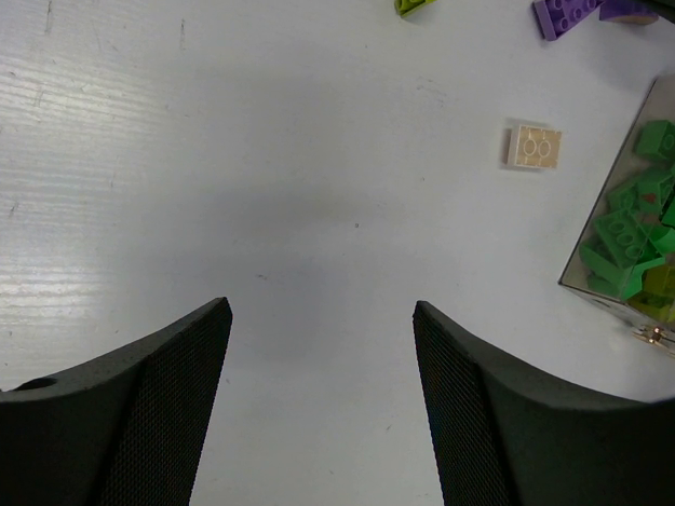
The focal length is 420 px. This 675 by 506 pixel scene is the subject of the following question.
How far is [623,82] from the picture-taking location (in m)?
0.384

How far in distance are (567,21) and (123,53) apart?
0.314 meters

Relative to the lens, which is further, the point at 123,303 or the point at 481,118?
the point at 481,118

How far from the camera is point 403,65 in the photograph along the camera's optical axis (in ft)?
0.965

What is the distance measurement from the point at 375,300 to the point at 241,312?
0.101 meters

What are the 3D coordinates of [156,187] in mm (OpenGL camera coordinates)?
(-107, 39, -248)

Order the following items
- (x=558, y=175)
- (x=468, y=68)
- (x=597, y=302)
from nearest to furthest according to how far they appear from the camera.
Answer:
(x=468, y=68)
(x=558, y=175)
(x=597, y=302)

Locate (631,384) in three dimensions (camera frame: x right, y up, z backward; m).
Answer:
(0.342, -0.154, -0.487)

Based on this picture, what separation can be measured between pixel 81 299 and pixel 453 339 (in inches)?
8.89

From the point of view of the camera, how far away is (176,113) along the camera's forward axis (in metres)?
0.244

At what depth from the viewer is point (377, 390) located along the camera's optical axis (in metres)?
0.341

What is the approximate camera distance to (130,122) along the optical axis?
0.236 meters

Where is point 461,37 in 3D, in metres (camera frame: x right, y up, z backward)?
(0.091, 0.158, -0.308)

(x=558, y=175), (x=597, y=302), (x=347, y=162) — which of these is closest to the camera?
(x=347, y=162)

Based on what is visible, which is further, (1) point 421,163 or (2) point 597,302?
(2) point 597,302

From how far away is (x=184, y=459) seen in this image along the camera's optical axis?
10.8 centimetres

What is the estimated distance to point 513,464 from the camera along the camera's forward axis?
0.219 feet

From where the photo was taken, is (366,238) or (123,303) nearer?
(123,303)

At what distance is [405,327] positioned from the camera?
0.340m

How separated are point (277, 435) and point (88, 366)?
0.826 feet

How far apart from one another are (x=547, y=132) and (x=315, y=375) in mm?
262

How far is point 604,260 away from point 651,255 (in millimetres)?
36

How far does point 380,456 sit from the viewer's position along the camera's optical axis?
0.358 m
